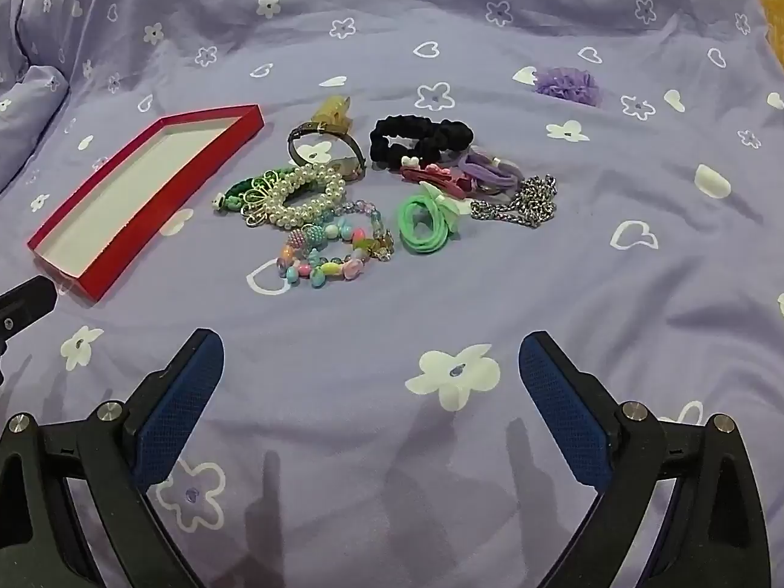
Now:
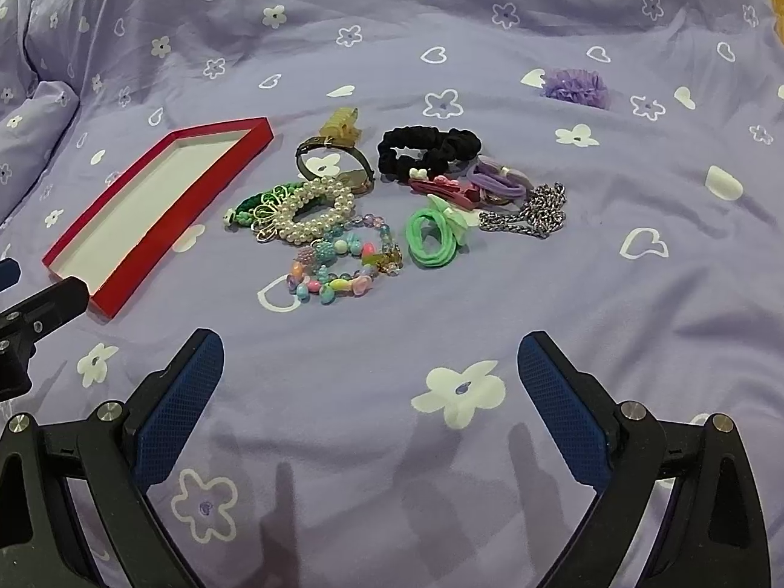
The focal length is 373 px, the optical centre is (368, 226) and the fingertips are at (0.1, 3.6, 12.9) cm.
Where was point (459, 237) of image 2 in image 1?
[451, 224]
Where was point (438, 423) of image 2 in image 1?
[433, 406]
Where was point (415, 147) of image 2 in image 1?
[407, 136]
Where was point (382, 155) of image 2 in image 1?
[374, 143]
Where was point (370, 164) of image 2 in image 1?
[362, 152]
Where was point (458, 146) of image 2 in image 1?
[450, 136]
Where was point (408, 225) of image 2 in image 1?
[399, 212]
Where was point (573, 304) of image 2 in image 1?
[565, 291]
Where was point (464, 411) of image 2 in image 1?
[460, 393]
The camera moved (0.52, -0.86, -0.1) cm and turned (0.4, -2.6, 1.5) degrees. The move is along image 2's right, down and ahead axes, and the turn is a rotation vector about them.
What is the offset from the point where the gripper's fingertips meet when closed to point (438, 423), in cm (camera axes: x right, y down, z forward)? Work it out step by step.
Same point in image 1: (433, 406)
Lens distortion: too large to triangulate
Depth by eye ≈ 14.2 cm
Right of the camera ≈ 3.0 cm
Down from the camera ≈ 8.4 cm
Offset = (right, down, depth) − fingertips = (3.0, 8.4, 14.2) − (0.1, 3.6, 12.9) = (2.9, 4.8, 1.3) cm
Between the fingers? no
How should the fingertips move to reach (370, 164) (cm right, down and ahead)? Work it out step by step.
Same point in image 1: (362, 152)
Lens distortion: small
Without the rotation = (362, 152) rotated by (-0.4, 2.6, -1.5) degrees = (377, 155)
Parallax in y = 155 − 164 = -9 px, too small to triangulate
Depth by eye ≈ 33.6 cm
Right of the camera = (x − centre x) × depth / focal length = (370 − 368) × 33.6 / 373 = 0.2 cm
Down from the camera = (y − centre y) × depth / focal length = (164 − 226) × 33.6 / 373 = -5.6 cm
Offset = (right, down, depth) − fingertips = (0.2, -5.6, 33.6) − (0.1, 3.6, 12.9) = (0.1, -9.2, 20.7) cm
Between the fingers? no
